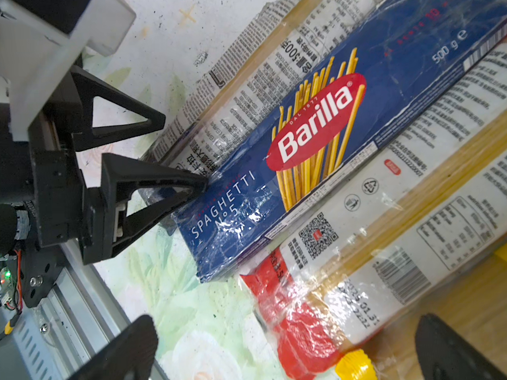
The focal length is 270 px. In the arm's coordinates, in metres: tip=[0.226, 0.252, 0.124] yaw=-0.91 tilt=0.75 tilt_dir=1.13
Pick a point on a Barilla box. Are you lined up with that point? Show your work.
Barilla box: pixel (448, 15)
Where the gripper would land, going straight down: (333, 286)
Error right in the image ≈ 0.078 m
Error up in the image ≈ 0.152 m
Image right, in the arm's axes = (cos(yaw), sin(yaw)) = (cos(-0.91), sin(-0.91)) = (0.614, -0.790)
Image up, in the arm's axes = (-sin(yaw), cos(yaw)) = (0.790, 0.614)
Move = error right * image right + error up * image up = 0.078 * (0.614, -0.790) + 0.152 * (0.790, 0.614) = (0.168, 0.032) m
Goal = tip + move = (0.226, 0.252) + (0.168, 0.032) = (0.394, 0.284) m
Length of the move = sqrt(0.168^2 + 0.032^2) = 0.171 m
Lined up (within 0.02 m)? 0.171 >= 0.02, so no
